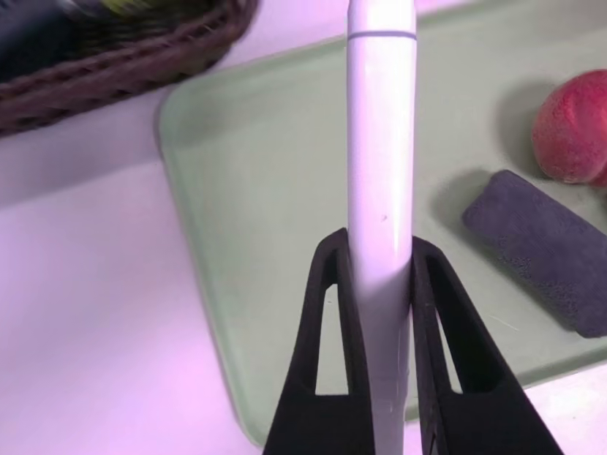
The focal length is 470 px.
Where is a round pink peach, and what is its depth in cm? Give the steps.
Location: (598, 119)
Endpoints: (590, 185), (603, 70)
Span in the image = √((603 - 590)² + (185 - 70)²) = 116 px
Physical span ≈ 6.8 cm
Depth = focal length × physical span / span in the image = 470 × 6.8 / 116 = 27.6 cm
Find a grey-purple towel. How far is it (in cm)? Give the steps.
Location: (595, 286)
Endpoints: (533, 289), (584, 221)
Span in the image = √((584 - 533)² + (289 - 221)²) = 85 px
Physical span ≈ 5.2 cm
Depth = focal length × physical span / span in the image = 470 × 5.2 / 85 = 28.8 cm
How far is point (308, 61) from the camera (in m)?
0.336
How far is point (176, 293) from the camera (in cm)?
33.0
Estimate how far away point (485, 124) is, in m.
0.335
